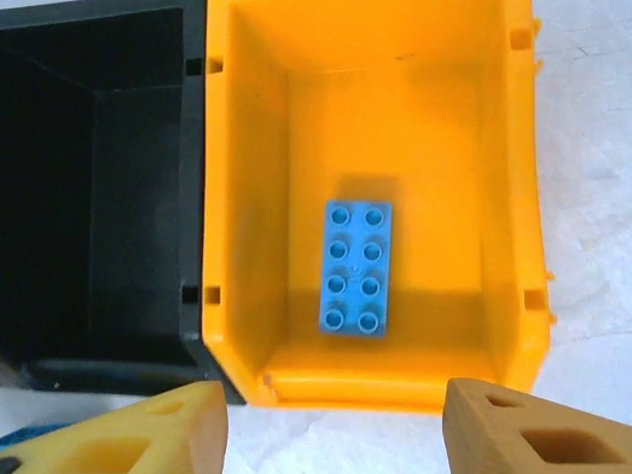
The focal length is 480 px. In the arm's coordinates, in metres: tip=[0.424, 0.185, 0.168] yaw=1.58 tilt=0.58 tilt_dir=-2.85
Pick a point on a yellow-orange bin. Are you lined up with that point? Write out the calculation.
Yellow-orange bin: pixel (253, 178)
Where the gripper would land: (384, 330)
Offset right in the image ≈ -0.052 m
Offset up in the image ≈ 0.067 m
Image right, in the arm's axes = (cos(yaw), sin(yaw)) = (cos(1.58), sin(1.58)) = (-0.009, 1.000)
Image up, in the arm's axes = (-sin(yaw), cos(yaw)) = (-1.000, -0.009)
Move = offset right * image right + offset up * image up = -0.052 * (-0.009, 1.000) + 0.067 * (-1.000, -0.009) = (-0.067, -0.053) m
New position = tip + move = (0.424, 0.185) + (-0.067, -0.053) = (0.357, 0.132) m
Distance to move = sqrt((-0.067)^2 + (-0.053)^2) = 0.085 m
Lined up (within 0.02 m)? 0.085 >= 0.02, so no
